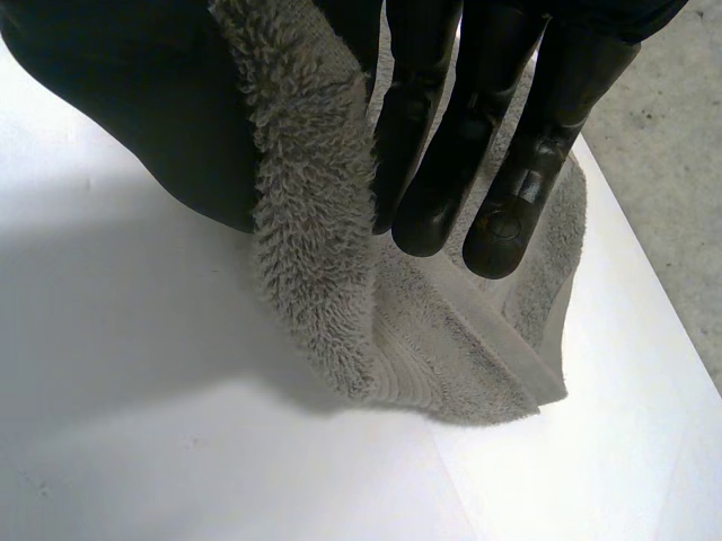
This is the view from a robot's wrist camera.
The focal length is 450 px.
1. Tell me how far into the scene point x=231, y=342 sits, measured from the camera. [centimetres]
15.0 centimetres
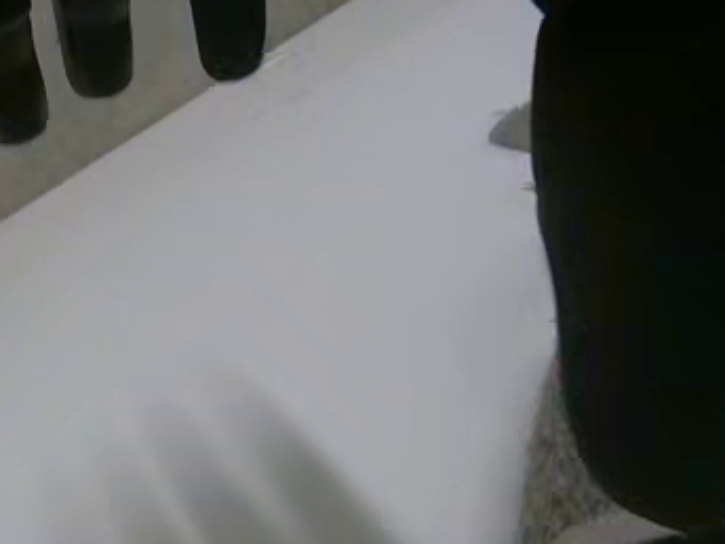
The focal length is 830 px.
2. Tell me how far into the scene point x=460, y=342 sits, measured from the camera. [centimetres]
29.4 centimetres
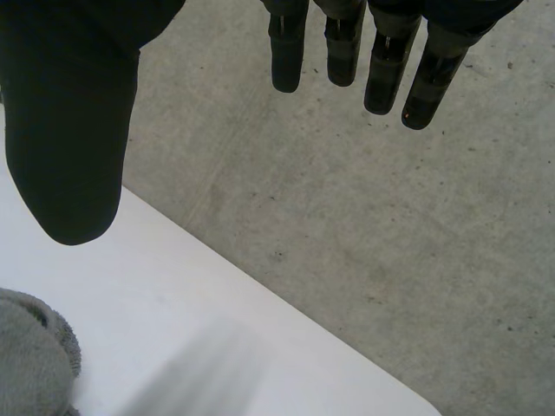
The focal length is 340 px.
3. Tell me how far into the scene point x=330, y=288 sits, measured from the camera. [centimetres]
69.9 centimetres
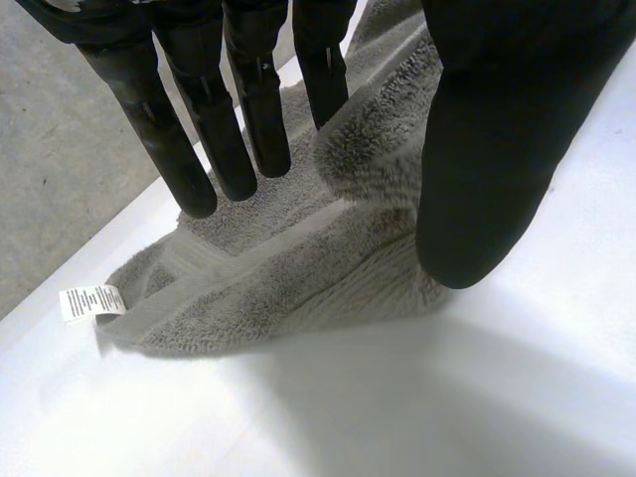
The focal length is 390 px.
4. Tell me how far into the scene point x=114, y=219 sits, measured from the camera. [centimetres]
60.4 centimetres
